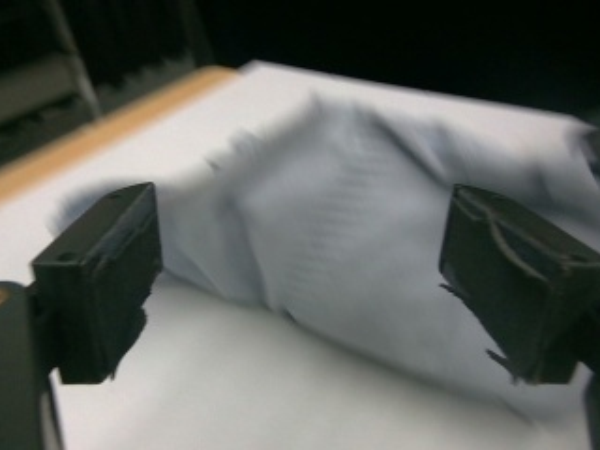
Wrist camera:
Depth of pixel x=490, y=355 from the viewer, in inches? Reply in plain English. In camera coordinates, pixel x=490, y=355 has a depth of 8.6 in.
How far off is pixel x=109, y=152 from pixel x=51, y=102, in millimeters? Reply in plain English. The actual distance between pixel x=51, y=102 and pixel x=109, y=152 is close to 1527 mm.
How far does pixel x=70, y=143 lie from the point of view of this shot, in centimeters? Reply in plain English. Relative to the camera, pixel x=70, y=143 sits at a depth of 48.1 cm.
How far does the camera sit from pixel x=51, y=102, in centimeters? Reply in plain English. Relative to the camera, pixel x=51, y=102 sits at a depth of 162.9 cm.
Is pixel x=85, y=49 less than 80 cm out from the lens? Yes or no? no
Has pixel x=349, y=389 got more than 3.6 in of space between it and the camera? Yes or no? yes
